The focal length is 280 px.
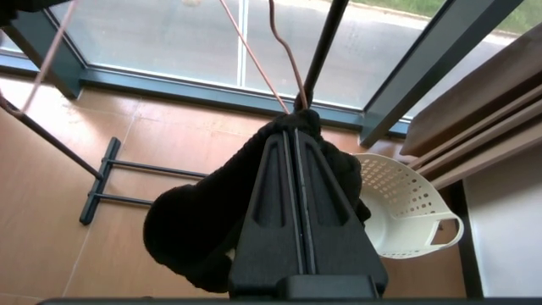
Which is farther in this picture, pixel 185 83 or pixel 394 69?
pixel 185 83

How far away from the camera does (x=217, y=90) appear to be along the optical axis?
1.41m

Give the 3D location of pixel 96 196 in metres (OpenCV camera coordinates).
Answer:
(-0.725, 0.184, 1.143)

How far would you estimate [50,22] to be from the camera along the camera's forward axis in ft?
3.69

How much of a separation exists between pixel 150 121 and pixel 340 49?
948 mm

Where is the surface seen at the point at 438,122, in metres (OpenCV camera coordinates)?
(0.701, -0.125, 1.109)

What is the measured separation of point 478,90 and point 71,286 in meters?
1.64

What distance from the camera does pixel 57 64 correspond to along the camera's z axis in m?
1.20

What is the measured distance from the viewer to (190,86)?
140.3 centimetres

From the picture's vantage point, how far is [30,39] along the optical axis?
1054mm

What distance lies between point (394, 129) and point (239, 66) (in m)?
0.89

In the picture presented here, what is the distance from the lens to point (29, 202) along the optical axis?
1120 mm

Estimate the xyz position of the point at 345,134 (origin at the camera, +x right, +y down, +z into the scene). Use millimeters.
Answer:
(419, -100, 1464)

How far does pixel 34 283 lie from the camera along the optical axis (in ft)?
3.31

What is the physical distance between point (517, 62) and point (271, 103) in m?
0.95

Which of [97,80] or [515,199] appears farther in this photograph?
[97,80]

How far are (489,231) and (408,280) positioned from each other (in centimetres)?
40.1

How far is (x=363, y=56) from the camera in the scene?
111.0 centimetres

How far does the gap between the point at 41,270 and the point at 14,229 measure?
21.0 cm

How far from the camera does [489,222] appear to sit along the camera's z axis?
3.814 feet

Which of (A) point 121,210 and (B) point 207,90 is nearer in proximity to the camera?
(A) point 121,210
